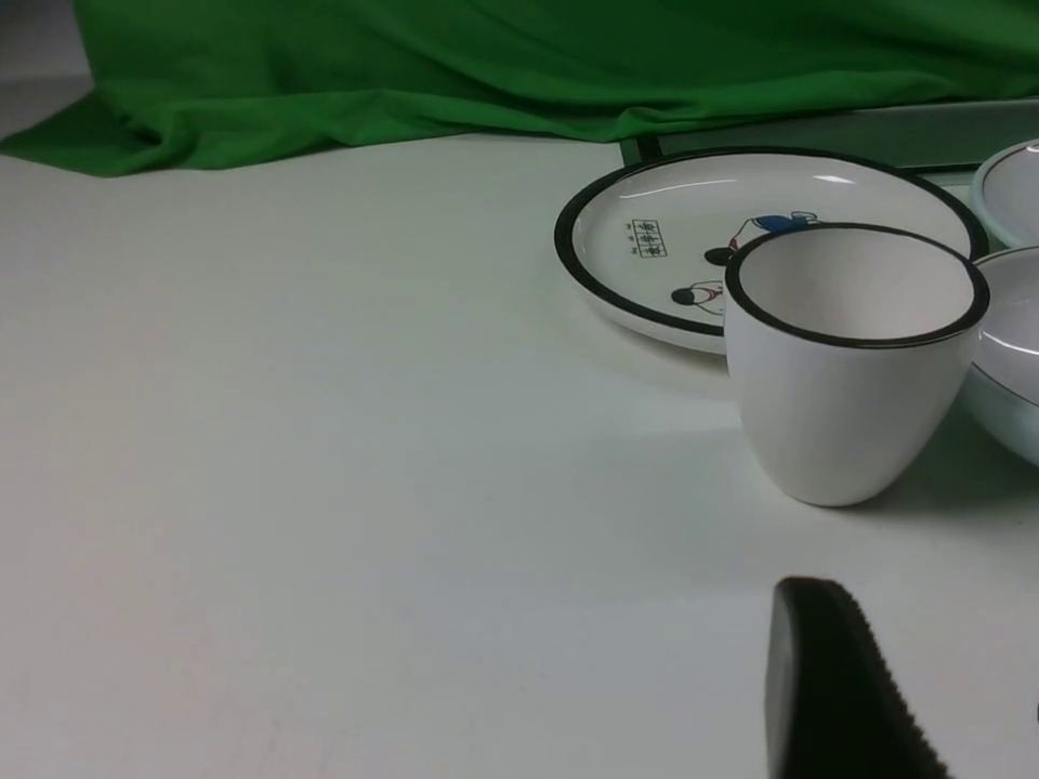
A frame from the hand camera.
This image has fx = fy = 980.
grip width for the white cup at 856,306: 6.7 centimeters.
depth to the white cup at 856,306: 32.8 centimeters.
